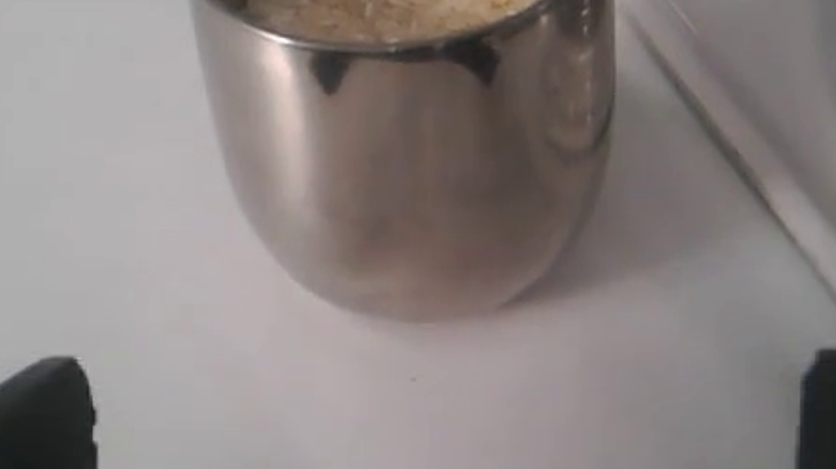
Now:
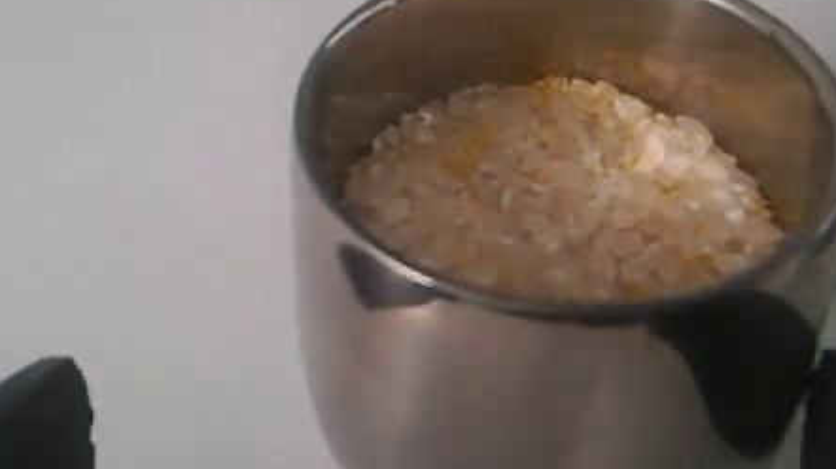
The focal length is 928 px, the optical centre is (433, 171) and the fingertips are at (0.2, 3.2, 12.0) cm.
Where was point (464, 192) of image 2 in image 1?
[339, 6]
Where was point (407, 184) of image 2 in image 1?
[296, 0]
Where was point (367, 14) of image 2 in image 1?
out of view
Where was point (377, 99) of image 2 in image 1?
out of view
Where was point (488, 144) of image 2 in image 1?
out of view
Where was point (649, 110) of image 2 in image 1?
out of view
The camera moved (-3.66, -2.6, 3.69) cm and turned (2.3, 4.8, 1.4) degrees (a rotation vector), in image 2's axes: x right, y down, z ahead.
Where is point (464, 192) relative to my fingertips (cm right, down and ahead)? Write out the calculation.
Match in image 1: (339, 6)
Lens distortion: small
Without the rotation = (339, 6) rotated by (-2.3, -4.8, -1.4) degrees = (257, 46)
Disparity in x = 257 − 464 = -207 px
Pixels from centre = 257 − 433 = -176 px
Depth = (focal length × move right − pixels from centre × move ahead) / disparity = (928 × (-3.66) − (-176) × 3.69) / (-207) = (-3396.48 − (-649.44)) / (-207) = -2747.04 / (-207) = 13.3 cm
Right of the camera = (x − centre x) × depth / focal length = (464 − 433) × 13.3 / 928 = 0.4 cm
Down from the camera = (y − centre y) × depth / focal length = (192 − 171) × 13.3 / 928 = 0.3 cm
From the fingertips = (right, down, depth) − fingertips = (0.4, 0.3, 13.3) − (0.2, 3.2, 12.0) = (0.2, -2.9, 1.3) cm
Between the fingers? no
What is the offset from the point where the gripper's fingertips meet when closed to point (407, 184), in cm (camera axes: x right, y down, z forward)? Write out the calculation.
Match in image 1: (296, 0)
Lens distortion: small
Without the rotation = (296, 0) rotated by (-2.3, -4.8, -1.4) degrees = (213, 40)
Disparity in x = 213 − 407 = -194 px
Pixels from centre = 213 − 433 = -220 px
Depth = (focal length × move right − pixels from centre × move ahead) / disparity = (928 × (-3.66) − (-220) × 3.69) / (-194) = (-3396.48 − (-811.8)) / (-194) = -2584.68 / (-194) = 13.3 cm
Right of the camera = (x − centre x) × depth / focal length = (407 − 433) × 13.3 / 928 = -0.4 cm
Down from the camera = (y − centre y) × depth / focal length = (184 − 171) × 13.3 / 928 = 0.2 cm
From the fingertips = (right, down, depth) − fingertips = (-0.4, 0.2, 13.3) − (0.2, 3.2, 12.0) = (-0.6, -3.0, 1.3) cm
Between the fingers? no
